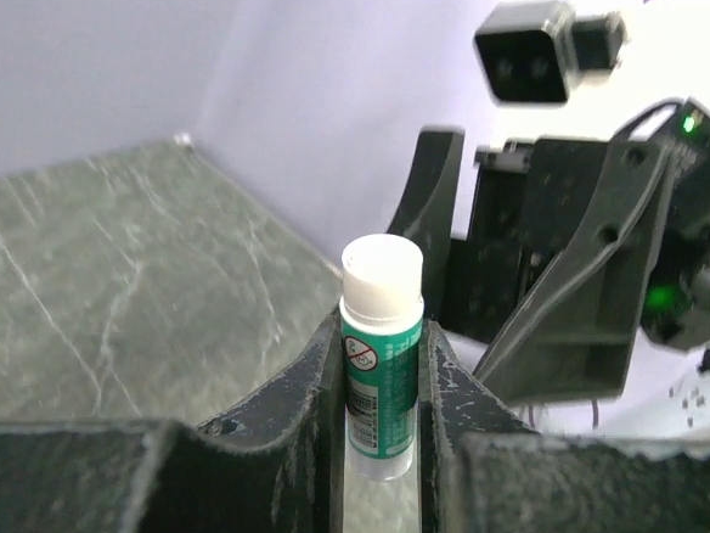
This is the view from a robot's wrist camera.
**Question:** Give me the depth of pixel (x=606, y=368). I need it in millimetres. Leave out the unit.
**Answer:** 199

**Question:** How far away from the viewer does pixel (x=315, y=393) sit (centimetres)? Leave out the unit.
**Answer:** 9.1

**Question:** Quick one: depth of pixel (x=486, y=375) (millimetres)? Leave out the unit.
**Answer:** 160

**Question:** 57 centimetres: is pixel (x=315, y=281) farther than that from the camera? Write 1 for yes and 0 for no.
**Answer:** 1

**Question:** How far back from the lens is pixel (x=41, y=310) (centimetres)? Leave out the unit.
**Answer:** 59.8

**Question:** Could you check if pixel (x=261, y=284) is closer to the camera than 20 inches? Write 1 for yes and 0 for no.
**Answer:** 0

